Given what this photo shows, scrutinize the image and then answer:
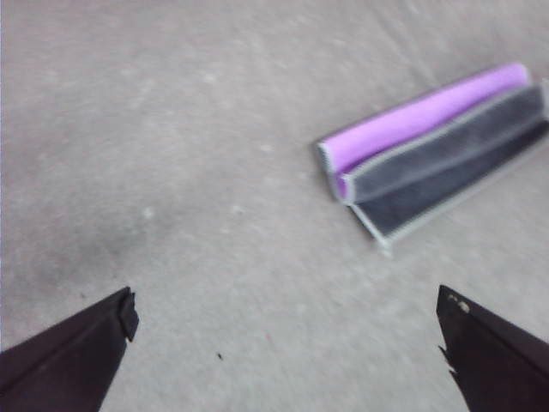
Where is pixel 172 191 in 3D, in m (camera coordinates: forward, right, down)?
(0.357, -0.103, -0.012)

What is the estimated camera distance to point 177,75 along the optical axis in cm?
38.2

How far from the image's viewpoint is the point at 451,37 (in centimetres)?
44.4

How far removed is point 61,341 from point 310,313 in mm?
284

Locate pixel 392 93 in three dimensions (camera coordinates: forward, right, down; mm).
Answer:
(416, 114, -119)

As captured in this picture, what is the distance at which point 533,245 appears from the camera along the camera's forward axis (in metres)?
0.405

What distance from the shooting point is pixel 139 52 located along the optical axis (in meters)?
0.380

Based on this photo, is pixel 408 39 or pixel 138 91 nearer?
pixel 138 91

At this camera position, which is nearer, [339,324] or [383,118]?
[339,324]

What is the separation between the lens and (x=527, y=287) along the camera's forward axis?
1.289 ft

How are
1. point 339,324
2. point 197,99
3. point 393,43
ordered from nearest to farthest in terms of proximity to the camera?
1. point 339,324
2. point 197,99
3. point 393,43

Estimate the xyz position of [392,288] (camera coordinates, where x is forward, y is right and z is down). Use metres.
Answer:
(0.371, 0.101, 0.079)

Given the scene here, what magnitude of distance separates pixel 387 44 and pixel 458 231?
0.215 metres

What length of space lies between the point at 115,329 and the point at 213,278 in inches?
9.80

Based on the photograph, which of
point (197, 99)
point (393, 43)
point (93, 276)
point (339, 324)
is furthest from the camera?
point (393, 43)

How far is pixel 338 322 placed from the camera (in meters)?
0.356

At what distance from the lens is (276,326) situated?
346 millimetres

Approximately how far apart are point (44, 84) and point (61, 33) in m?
0.054

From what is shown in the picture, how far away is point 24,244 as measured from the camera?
0.327 m

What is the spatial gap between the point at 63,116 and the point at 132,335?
0.316 meters

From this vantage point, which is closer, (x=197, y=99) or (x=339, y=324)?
(x=339, y=324)

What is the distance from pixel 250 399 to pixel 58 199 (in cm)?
23.7

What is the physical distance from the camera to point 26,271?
12.68 inches
